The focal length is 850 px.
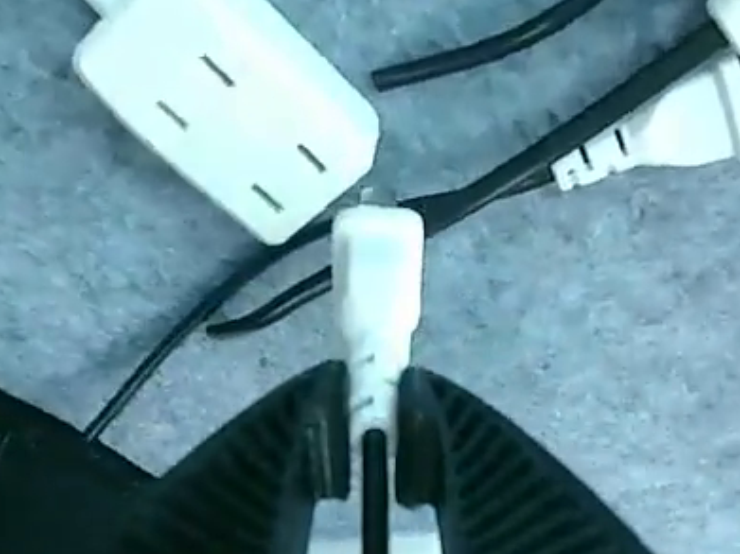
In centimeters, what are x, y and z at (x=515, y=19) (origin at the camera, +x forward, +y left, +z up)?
(15.2, -2.6, 4.7)

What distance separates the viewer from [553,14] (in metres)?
0.146

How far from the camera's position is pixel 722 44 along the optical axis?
0.455 feet

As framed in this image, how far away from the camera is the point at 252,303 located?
0.197 m

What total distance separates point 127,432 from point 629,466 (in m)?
0.129

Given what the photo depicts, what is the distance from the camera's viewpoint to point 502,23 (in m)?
0.153

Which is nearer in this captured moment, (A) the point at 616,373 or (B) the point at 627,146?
(B) the point at 627,146

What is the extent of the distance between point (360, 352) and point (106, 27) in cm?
6.7

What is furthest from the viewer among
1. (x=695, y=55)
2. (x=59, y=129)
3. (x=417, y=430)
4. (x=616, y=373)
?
(x=616, y=373)

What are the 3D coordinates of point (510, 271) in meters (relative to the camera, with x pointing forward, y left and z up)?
(0.186, -0.031, 0.001)

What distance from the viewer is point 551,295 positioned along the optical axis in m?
0.190

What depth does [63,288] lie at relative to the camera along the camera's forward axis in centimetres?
19.7

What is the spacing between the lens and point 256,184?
6.07 inches

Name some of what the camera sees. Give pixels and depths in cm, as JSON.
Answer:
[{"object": "white plug", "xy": [377, 278], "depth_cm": 12.9}]

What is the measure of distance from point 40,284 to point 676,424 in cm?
15.5

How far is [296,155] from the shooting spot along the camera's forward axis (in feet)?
0.492

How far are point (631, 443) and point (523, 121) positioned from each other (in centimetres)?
9.7

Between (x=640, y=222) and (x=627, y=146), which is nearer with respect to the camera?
(x=627, y=146)
